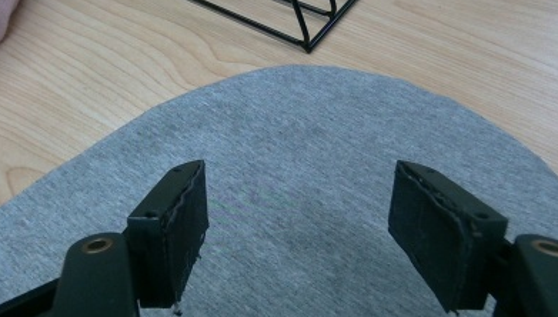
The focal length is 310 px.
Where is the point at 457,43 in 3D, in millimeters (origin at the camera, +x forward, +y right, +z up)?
(194, 110, 71)

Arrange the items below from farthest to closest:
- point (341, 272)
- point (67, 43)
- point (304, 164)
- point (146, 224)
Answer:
point (67, 43)
point (304, 164)
point (341, 272)
point (146, 224)

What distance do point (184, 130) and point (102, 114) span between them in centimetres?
5.5

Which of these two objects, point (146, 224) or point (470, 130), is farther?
point (470, 130)

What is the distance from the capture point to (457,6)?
0.211 metres

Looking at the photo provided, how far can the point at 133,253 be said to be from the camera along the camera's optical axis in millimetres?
65

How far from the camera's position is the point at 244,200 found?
5.55 inches

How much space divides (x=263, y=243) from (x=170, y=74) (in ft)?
0.387

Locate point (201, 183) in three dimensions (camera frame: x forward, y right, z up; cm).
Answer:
(9.3, -2.3, -0.8)

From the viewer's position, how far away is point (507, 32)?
198mm

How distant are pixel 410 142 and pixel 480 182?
35 millimetres

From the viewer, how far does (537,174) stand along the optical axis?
140mm

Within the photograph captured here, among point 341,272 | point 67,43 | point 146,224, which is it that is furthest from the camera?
point 67,43

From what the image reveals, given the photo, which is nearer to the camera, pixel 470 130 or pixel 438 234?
pixel 438 234

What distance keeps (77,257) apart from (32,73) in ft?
0.621

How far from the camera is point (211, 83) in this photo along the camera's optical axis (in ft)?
0.555

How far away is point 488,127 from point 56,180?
211 mm

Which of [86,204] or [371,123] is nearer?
[86,204]

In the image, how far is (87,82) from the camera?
18.5 centimetres

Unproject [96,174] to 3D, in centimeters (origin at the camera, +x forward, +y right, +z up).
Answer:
(14.7, -8.9, -0.8)

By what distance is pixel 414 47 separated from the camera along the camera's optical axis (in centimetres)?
19.3

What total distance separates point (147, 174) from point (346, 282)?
0.102m

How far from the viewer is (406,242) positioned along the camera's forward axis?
0.092m
